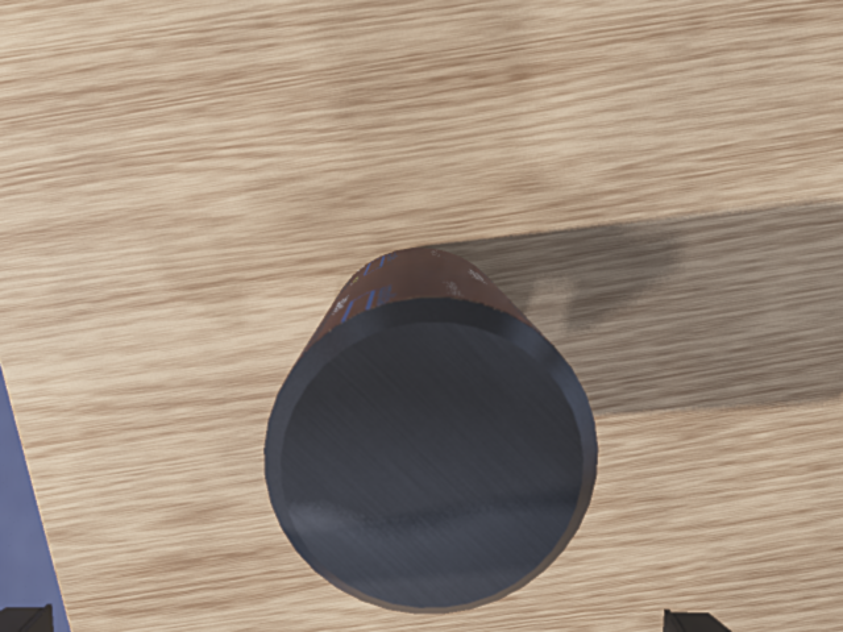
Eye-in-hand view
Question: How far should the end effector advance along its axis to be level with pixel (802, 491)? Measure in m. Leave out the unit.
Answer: 0.14

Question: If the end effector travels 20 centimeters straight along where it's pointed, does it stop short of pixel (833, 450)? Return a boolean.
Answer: False

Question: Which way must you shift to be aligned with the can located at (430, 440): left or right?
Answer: right

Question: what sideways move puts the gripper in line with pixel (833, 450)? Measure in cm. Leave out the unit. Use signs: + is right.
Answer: 17

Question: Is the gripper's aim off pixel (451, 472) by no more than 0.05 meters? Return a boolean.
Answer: True

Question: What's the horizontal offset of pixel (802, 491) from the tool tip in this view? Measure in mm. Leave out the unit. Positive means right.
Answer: 158

